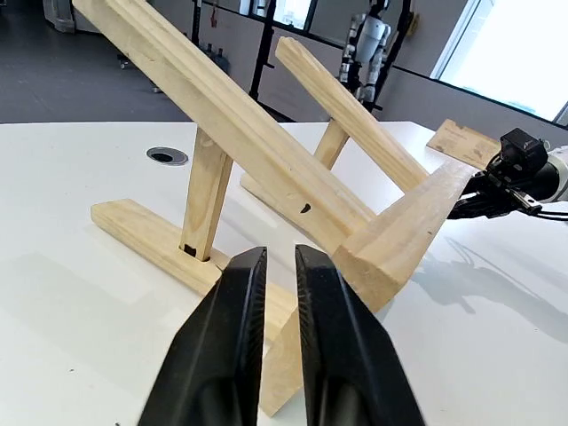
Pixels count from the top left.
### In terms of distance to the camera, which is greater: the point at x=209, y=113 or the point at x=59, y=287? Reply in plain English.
My answer is the point at x=59, y=287.

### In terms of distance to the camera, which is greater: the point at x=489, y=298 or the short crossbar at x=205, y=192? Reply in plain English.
My answer is the point at x=489, y=298.

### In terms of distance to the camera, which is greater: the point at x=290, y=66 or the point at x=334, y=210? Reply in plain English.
My answer is the point at x=290, y=66.

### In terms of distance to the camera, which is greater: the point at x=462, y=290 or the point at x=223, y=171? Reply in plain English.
My answer is the point at x=462, y=290.

